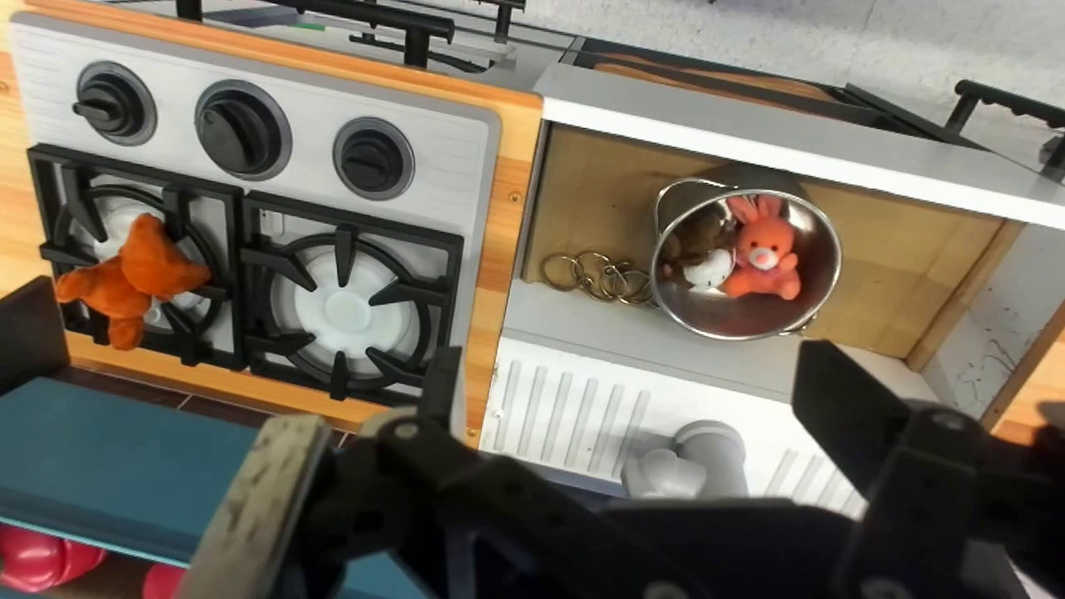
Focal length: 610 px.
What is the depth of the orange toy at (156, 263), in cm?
35.0
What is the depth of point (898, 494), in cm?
8.4
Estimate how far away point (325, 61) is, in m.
0.341
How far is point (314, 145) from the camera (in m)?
0.351
